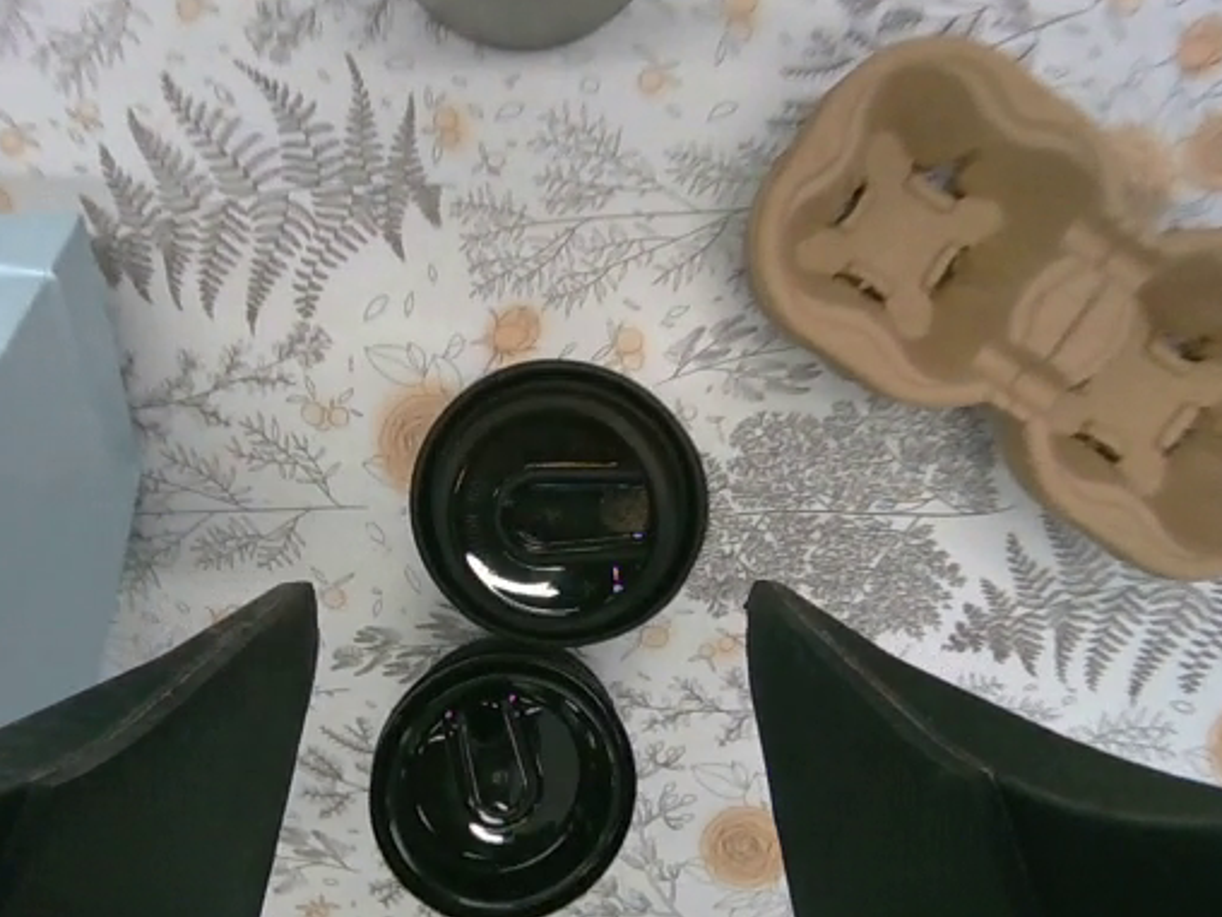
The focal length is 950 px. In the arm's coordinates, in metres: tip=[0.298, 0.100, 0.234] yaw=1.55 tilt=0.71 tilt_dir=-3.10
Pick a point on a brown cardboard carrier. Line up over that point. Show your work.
Brown cardboard carrier: pixel (951, 239)
Going straight down, the gripper lands at: (558, 479)
Error right in the picture ~ 0.137 m
Error up in the picture ~ 0.074 m
Picture right, in the arm's axes = (cos(yaw), sin(yaw)) = (cos(1.55), sin(1.55)) = (0.021, 1.000)
Picture up, in the arm's axes = (-sin(yaw), cos(yaw)) = (-1.000, 0.021)
Move = error right * picture right + error up * picture up = 0.137 * (0.021, 1.000) + 0.074 * (-1.000, 0.021) = (-0.071, 0.139) m
Goal = tip + move = (0.298, 0.100) + (-0.071, 0.139) = (0.227, 0.239) m
Length of the move = sqrt((-0.071)**2 + 0.139**2) = 0.156 m
Lined up before moving (within 0.02 m)? 0.156 >= 0.02, so no
